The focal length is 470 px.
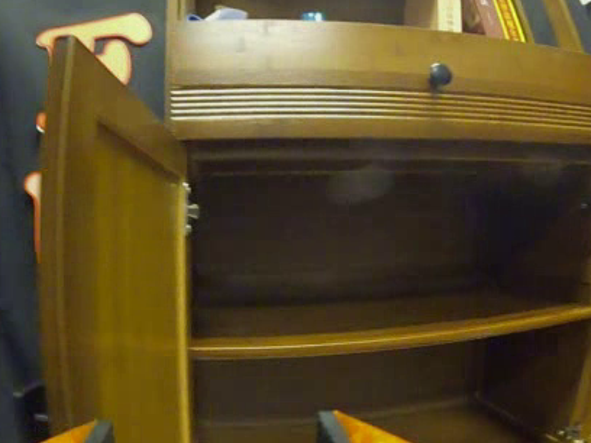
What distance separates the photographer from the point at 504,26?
2.265ft

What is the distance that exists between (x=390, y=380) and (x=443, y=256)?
10.91 inches

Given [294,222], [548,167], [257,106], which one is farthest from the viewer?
[294,222]

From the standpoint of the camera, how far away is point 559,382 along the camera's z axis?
61.7 centimetres

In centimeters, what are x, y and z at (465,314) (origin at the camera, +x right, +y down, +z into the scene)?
(23.7, 14.3, 59.7)

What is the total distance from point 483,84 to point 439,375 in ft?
2.014

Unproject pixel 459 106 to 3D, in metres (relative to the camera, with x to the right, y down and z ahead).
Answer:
(0.196, -0.148, 0.503)

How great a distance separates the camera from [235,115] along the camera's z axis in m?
0.451

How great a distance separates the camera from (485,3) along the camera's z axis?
0.685 metres

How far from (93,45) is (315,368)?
0.939 metres

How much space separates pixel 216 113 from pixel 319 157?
0.117 metres

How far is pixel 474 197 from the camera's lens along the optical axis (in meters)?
0.870

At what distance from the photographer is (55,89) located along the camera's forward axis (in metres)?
0.181

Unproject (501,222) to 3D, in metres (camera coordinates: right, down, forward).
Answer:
(0.387, 0.004, 0.805)

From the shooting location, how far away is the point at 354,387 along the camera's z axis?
2.617 feet

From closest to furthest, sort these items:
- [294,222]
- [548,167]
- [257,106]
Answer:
1. [257,106]
2. [548,167]
3. [294,222]

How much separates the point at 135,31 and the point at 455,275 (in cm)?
93.7

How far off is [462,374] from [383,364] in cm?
18.6

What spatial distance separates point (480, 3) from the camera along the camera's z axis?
0.682m

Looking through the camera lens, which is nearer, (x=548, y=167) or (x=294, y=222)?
(x=548, y=167)

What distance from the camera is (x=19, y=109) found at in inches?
35.86
